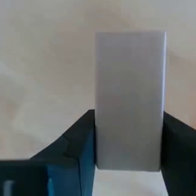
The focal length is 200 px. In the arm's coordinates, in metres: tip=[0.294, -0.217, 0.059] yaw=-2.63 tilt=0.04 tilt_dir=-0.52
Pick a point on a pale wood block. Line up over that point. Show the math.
Pale wood block: pixel (129, 99)
Going straight down, the gripper lands at: (121, 120)
Error right in the picture ≈ 0.001 m
Error up in the picture ≈ 0.021 m
Picture right, in the arm's axes = (cos(yaw), sin(yaw)) = (cos(-2.63), sin(-2.63)) = (-0.872, -0.490)
Picture up, in the arm's axes = (-sin(yaw), cos(yaw)) = (0.490, -0.872)
Move = error right × picture right + error up × picture up = 0.001 × (-0.872, -0.490) + 0.021 × (0.490, -0.872) = (0.009, -0.019) m
Goal = tip + move = (0.294, -0.217) + (0.009, -0.019) = (0.303, -0.236) m
Distance to move = √(0.009² + (-0.019)²) = 0.021 m
Lined up to begin with (within 0.02 m)? 0.021 ≥ 0.02, so no
